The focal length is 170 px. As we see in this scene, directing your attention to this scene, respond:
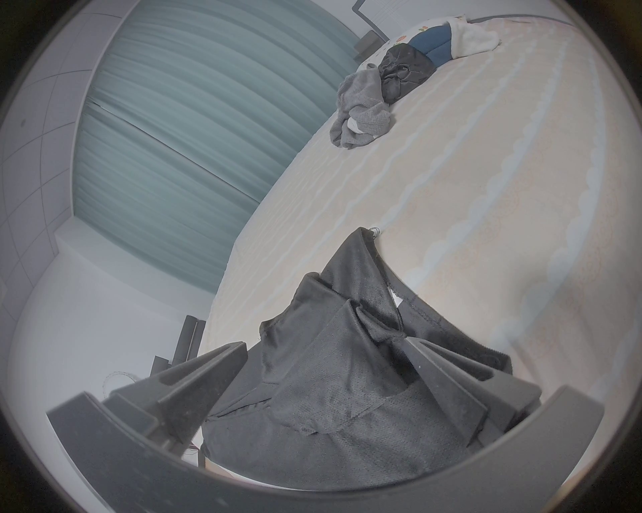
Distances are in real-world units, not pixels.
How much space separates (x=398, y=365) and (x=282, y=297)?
0.22 m

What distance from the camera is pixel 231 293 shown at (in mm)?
610

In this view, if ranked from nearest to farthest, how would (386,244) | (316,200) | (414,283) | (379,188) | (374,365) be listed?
(374,365)
(414,283)
(386,244)
(379,188)
(316,200)

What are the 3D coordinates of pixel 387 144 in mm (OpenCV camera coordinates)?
(112, -190, 250)

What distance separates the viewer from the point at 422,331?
0.10m

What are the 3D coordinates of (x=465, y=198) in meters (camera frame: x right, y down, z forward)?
(0.125, -0.050, 0.119)

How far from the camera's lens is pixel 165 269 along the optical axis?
1866 mm

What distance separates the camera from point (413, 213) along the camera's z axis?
158 mm

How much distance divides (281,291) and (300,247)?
3.36 inches

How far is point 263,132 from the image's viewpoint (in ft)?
3.90

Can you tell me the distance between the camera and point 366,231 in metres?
0.18

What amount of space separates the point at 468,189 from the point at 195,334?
8.610 ft

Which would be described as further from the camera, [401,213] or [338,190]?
[338,190]

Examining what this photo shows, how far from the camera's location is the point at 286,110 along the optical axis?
43.66 inches

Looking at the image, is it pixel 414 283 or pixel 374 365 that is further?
pixel 414 283

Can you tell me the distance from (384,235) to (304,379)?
162 mm

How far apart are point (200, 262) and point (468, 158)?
244.7 centimetres

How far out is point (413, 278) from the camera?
132mm

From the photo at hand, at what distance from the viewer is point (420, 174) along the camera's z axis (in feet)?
0.56

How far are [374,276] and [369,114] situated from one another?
30.5 cm

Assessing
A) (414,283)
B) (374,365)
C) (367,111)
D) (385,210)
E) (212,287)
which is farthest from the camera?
(212,287)

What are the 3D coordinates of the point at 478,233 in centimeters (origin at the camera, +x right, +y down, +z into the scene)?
(11.8, -1.7, 10.1)

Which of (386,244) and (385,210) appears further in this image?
(385,210)
